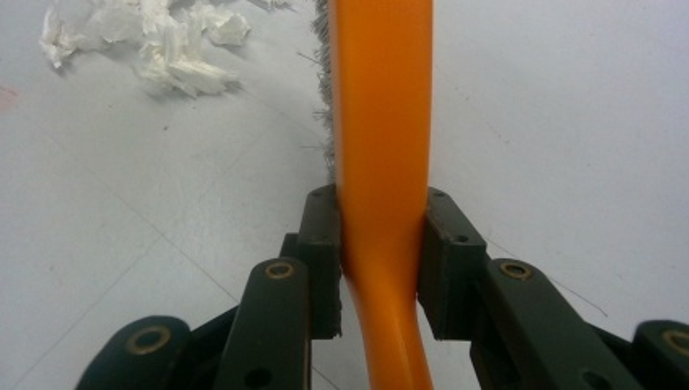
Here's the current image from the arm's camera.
The depth gap between the brush at (x=382, y=122) and the farther point (x=520, y=28) is 145 millimeters.
In this image, the depth of point (x=481, y=156) is roughly 188 millimeters.
Of the two, point (x=384, y=49) and point (x=574, y=254), the farther is point (x=574, y=254).
Point (x=629, y=125) lies at roughly 193 millimeters from the camera.
